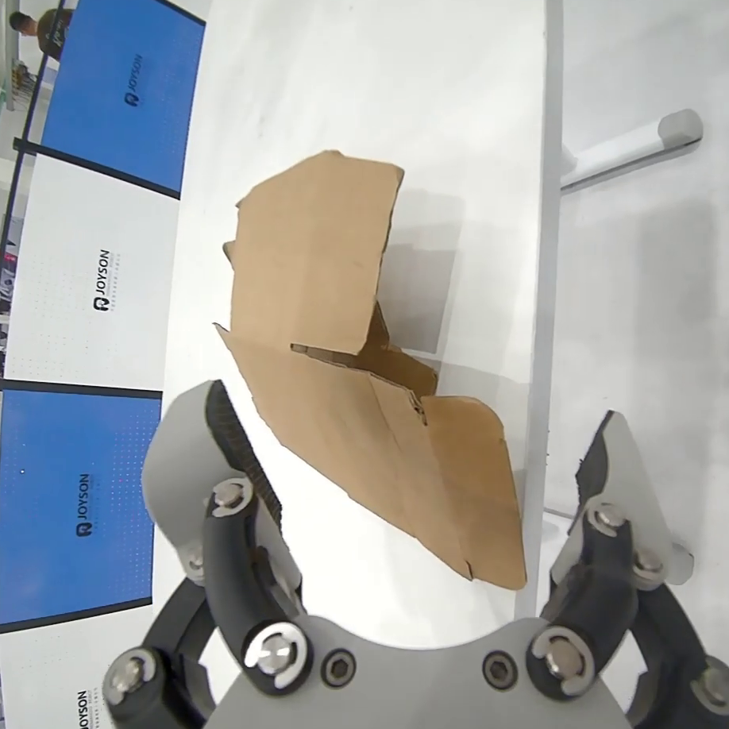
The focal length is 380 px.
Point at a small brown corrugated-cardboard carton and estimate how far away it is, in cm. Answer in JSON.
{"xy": [320, 299], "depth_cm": 14.5}
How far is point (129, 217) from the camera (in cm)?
244.2
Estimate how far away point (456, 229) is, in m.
0.16
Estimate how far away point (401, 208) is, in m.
0.19
